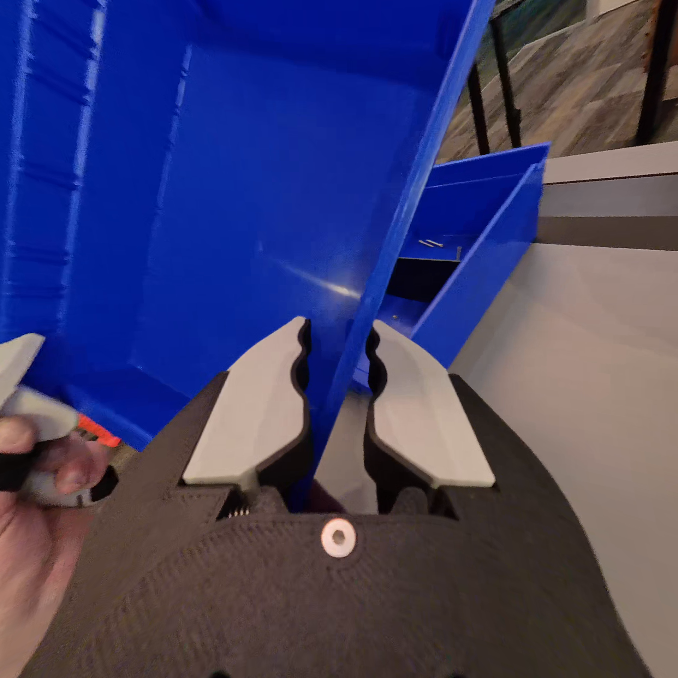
Looking at this photo, is the spot at x=16, y=212 farther from the camera than the spot at x=146, y=253? Write 1 for yes and 0 for no.
0
Of the spot at x=517, y=35 and the spot at x=334, y=303, which is a longer way from the camera? Answer in a sentence.
I'd go with the spot at x=517, y=35.
I'm trying to figure out if the spot at x=521, y=516 or the spot at x=323, y=113 is closer to the camera. Which? Answer in a sentence.
Pretty sure it's the spot at x=521, y=516.
what depth is the spot at x=517, y=522 at
Answer in cm. Tell me briefly.
5.6 centimeters.
How far does the spot at x=334, y=303 sit from the spot at x=146, y=253, in cm? Tell me briefly.
Somewhere around 15.6 centimeters.
